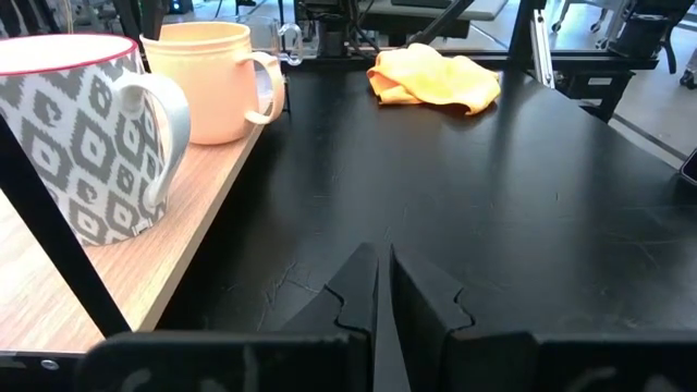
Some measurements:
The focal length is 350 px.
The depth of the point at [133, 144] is 16.5cm.
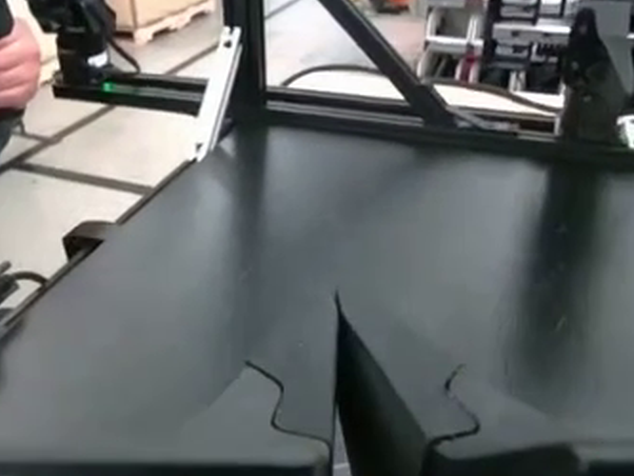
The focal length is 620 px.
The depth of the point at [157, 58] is 240.1cm.
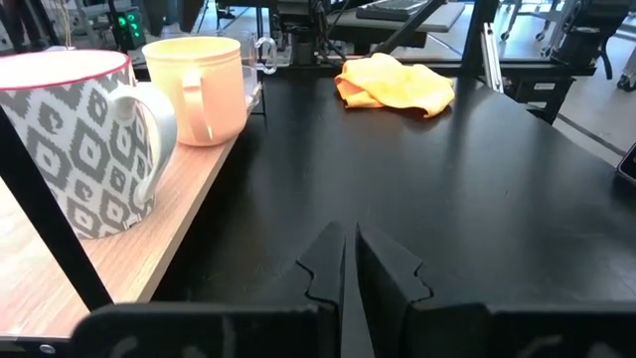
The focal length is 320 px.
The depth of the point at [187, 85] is 25.3cm.
